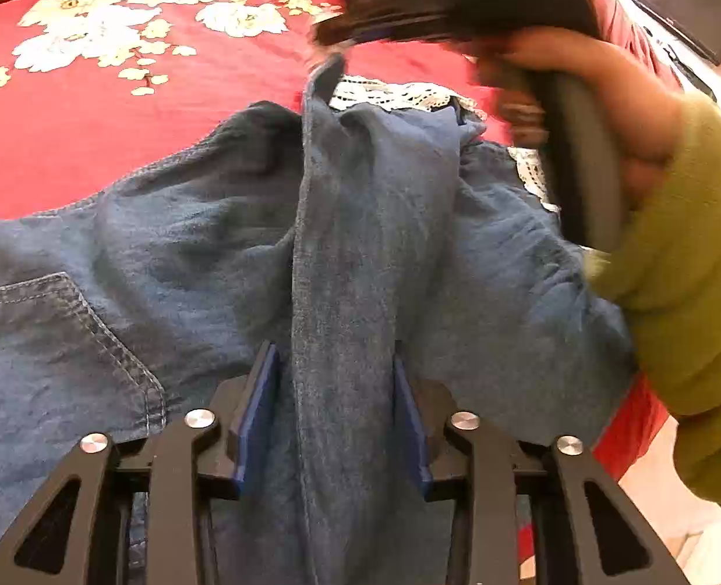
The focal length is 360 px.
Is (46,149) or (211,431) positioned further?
(46,149)

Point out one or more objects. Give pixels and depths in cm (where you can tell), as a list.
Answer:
- red floral bedspread [40, 141]: 13.2 cm
- dark screen [686, 1]
- pant leg [349, 245]: 13.1 cm

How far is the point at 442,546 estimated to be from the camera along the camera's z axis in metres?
0.10

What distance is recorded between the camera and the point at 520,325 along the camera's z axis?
0.16 metres

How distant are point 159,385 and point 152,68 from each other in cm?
24.1

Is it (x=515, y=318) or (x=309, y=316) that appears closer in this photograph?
(x=309, y=316)

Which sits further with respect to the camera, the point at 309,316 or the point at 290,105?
the point at 290,105

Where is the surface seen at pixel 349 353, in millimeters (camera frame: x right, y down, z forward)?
(-3, 20, 115)

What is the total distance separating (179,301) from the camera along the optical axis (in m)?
0.11

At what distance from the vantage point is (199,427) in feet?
0.23

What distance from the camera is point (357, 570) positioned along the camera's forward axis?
0.09m

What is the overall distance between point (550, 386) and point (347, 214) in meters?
0.12

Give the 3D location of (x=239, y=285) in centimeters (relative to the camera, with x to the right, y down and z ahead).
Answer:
(-4.3, -0.2, 12.3)

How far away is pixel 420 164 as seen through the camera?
0.567 ft

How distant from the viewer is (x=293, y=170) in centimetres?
16.6

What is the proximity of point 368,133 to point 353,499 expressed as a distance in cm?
16.2

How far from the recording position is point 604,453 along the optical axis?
0.503 feet
